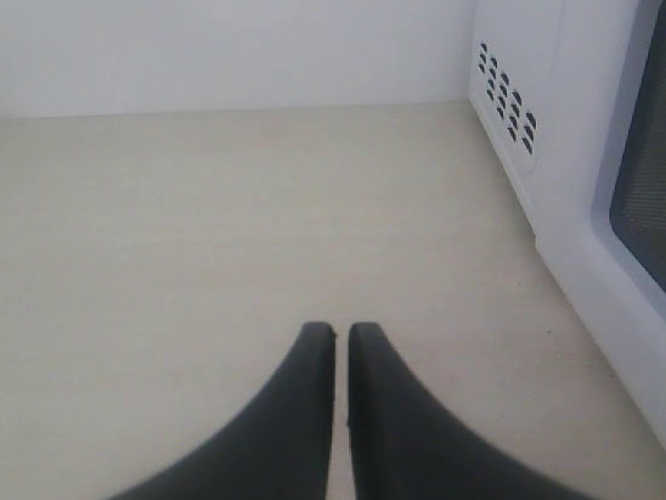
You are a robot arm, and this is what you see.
The camera's distance to point <344, 222> comes out to 47.8 cm.
Of the two, point <108, 340> and point <23, 219>, the one nearest the camera is point <108, 340>.
Point <103, 436> has a depth from the camera of 32.7 cm.
Of point <609, 118> and point <261, 158>, the lower depth value goes to point <609, 118>.
Measured from the camera, point <637, 71> is 29.3 cm away.
The direct distance between point <108, 340> and point <637, 71> works out to 33.8 cm.
distance from point <23, 219> to point <344, 222> is roughly 26.4 cm
